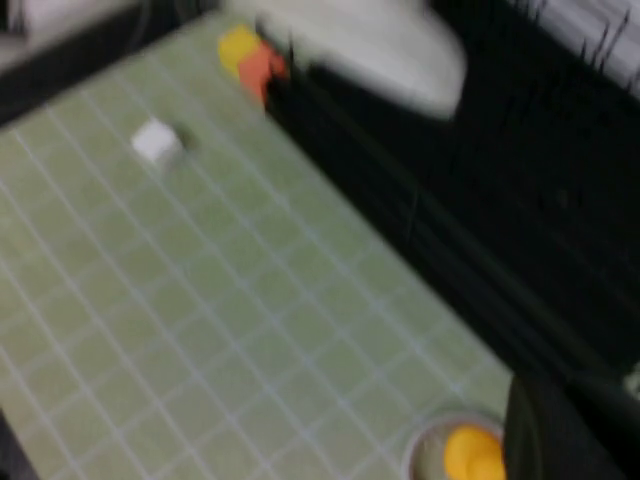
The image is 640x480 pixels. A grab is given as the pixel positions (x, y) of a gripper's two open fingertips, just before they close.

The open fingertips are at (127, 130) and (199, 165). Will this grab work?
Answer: Yes

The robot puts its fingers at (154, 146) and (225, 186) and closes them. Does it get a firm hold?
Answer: No

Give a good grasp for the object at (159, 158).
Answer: [[140, 170], [179, 131]]

